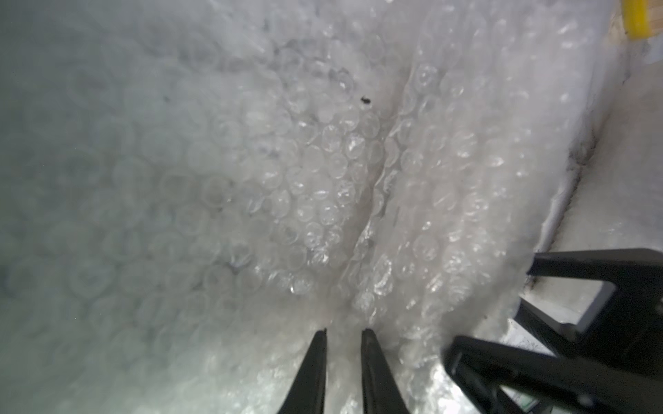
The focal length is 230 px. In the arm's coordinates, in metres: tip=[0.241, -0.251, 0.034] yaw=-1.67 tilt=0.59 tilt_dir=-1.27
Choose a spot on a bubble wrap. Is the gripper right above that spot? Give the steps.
Bubble wrap: at (263, 177)
Spot straight below the gripper: (317, 314)
Gap right in the image ≈ -0.019 m
Gap up in the image ≈ 0.062 m
Image right, in the arm's axes = (cos(yaw), sin(yaw)) = (cos(-1.67), sin(-1.67)) = (-0.099, -0.995)
Image up, in the arm's axes = (-sin(yaw), cos(yaw)) = (0.995, -0.099)
Move = gap right × image right + gap up × image up = -0.019 × (-0.099, -0.995) + 0.062 × (0.995, -0.099) = (0.064, 0.013) m
Target = tip + move = (0.241, -0.251) + (0.064, 0.013) = (0.305, -0.238) m
Distance to move = √(0.064² + 0.013²) = 0.065 m
Lined up (within 0.02 m)? 0.065 ≥ 0.02, so no
